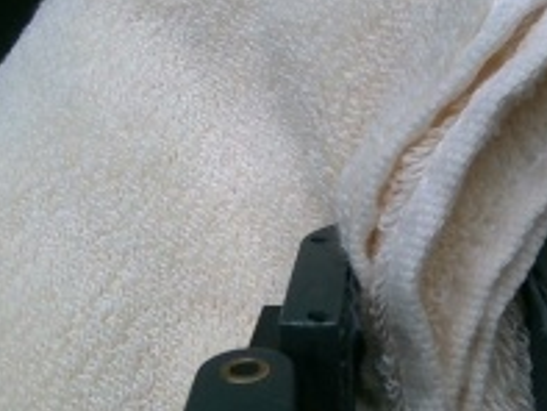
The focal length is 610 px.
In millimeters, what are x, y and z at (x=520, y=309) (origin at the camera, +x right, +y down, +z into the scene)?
(34, 14, 79)

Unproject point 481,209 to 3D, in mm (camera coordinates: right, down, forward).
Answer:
(27, 0, 75)

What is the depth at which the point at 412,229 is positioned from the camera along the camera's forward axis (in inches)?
2.90

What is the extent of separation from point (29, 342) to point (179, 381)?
0.102 feet

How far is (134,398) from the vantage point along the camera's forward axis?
0.107 m

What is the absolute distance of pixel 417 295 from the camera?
7.3 centimetres

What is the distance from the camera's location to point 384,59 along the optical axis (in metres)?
0.087

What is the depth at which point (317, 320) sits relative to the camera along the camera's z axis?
0.073 metres

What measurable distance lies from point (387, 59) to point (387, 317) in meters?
0.037

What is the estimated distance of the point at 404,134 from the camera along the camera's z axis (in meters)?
0.079

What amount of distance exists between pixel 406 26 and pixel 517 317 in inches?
1.74

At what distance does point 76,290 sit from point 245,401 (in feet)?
0.213

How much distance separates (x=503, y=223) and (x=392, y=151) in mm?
17

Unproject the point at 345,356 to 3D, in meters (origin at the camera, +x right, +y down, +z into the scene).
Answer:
(0.009, 0.019, 0.074)

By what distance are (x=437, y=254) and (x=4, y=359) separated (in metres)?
0.083

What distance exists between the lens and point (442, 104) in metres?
0.076

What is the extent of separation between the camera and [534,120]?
7.5 centimetres

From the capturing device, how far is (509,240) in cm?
7.4
